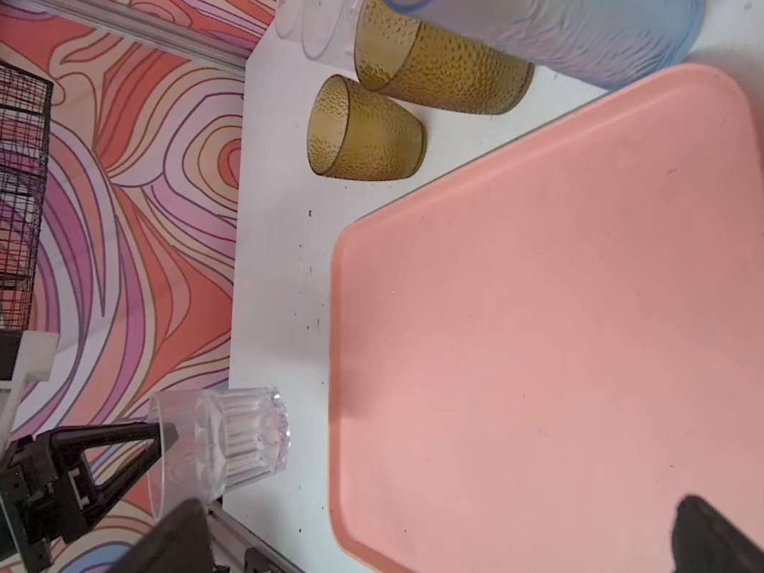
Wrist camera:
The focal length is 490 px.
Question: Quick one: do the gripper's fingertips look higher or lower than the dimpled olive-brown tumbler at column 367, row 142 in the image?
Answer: lower

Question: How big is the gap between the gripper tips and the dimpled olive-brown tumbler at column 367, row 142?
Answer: about 302 millimetres

